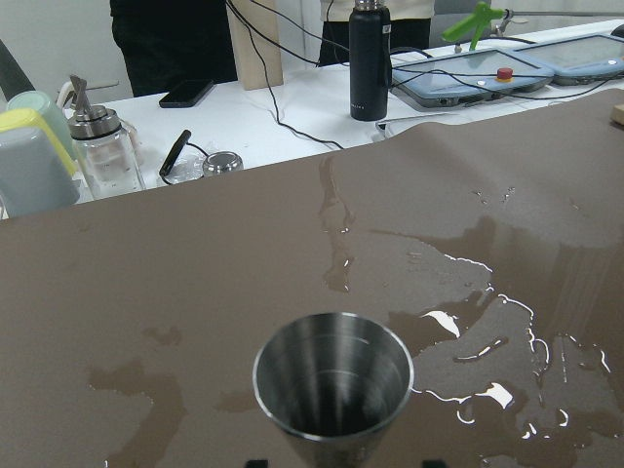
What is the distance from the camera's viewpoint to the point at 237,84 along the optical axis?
1.091 m

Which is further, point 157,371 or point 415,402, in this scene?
point 157,371

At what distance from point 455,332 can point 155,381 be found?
0.189 meters

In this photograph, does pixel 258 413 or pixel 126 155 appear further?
pixel 126 155

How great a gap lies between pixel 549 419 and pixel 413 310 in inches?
3.97

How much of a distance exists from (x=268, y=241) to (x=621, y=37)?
128.3 cm

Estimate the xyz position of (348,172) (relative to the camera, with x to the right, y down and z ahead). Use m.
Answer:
(0.038, -0.068, 0.474)

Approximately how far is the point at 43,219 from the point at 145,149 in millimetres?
397

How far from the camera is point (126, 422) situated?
0.833ft

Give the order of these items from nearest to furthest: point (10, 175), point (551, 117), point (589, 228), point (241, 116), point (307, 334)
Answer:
point (307, 334) < point (589, 228) < point (10, 175) < point (551, 117) < point (241, 116)

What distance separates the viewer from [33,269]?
1.224 ft

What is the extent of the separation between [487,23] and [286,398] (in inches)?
47.59

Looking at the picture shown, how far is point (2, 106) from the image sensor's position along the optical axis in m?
0.593

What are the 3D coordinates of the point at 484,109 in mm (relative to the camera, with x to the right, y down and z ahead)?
(324, -240, 856)

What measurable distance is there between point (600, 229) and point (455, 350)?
187 mm

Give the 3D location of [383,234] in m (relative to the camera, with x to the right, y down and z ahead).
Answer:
(0.060, -0.002, 0.381)

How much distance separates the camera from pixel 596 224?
0.373m

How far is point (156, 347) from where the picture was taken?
0.974 feet

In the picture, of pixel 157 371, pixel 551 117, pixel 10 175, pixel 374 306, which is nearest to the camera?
pixel 157 371

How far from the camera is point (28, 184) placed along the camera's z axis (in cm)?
46.8

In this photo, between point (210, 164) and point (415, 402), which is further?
point (210, 164)

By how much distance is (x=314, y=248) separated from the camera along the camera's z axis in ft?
1.221

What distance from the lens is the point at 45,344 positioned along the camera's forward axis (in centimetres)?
30.6
